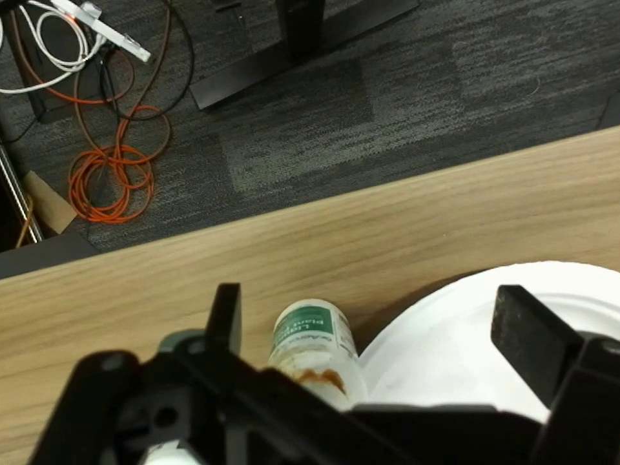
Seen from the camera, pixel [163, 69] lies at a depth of 130 cm.
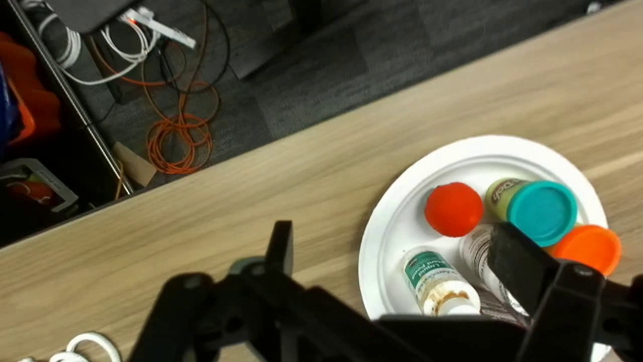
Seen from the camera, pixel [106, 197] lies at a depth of 133 cm.
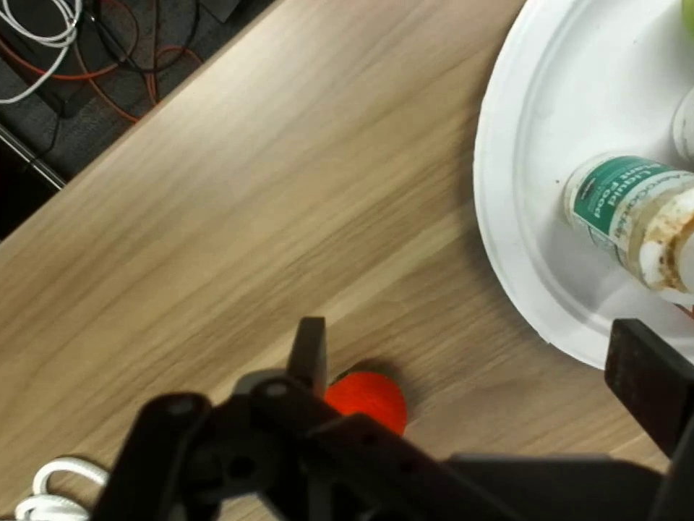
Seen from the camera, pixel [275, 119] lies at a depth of 24 cm.
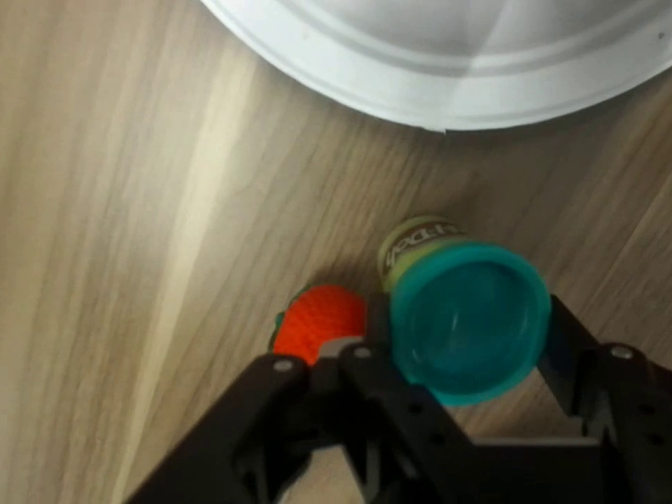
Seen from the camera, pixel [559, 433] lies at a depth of 22 cm.
